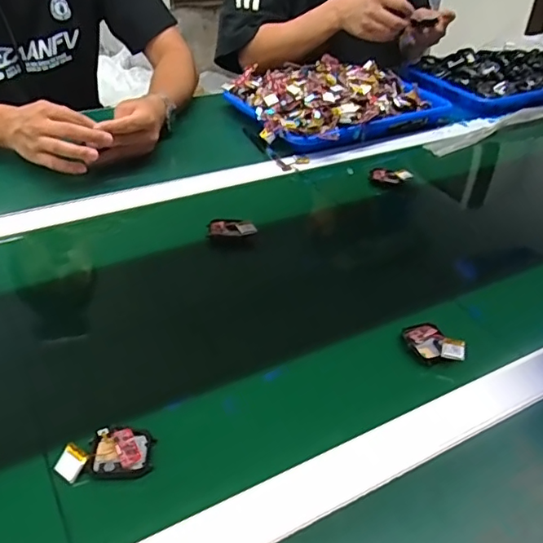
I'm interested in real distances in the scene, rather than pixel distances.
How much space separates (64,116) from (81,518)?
49.7 cm

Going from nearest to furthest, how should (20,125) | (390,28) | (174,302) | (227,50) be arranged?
(20,125) → (390,28) → (227,50) → (174,302)

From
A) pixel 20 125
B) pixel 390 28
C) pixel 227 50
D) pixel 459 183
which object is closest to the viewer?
pixel 20 125

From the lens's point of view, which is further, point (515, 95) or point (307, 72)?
point (515, 95)

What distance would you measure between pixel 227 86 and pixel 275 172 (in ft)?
0.83

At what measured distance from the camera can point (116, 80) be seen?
2.15m

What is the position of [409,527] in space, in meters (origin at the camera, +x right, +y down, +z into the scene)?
(0.093, 0.172, 0.368)

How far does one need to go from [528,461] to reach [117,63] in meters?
2.20

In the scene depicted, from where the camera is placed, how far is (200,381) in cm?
151.1

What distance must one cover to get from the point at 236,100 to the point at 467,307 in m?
0.53

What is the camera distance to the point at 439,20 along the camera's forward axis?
1015 millimetres

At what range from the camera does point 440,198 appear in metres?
2.35

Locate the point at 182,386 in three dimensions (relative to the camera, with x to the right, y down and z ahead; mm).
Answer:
(-245, 315, 1506)

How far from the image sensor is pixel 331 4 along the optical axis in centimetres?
100.5

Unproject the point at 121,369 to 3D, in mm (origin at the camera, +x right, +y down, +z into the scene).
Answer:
(-392, 256, 1426)

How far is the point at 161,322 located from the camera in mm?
1466

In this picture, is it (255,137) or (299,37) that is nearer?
(255,137)

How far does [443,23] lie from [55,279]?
0.92m

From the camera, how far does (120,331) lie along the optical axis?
1.41 m

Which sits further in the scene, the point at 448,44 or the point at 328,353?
the point at 448,44

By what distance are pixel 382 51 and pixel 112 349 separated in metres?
0.97

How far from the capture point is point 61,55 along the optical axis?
96.5 cm

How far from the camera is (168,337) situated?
1489 millimetres
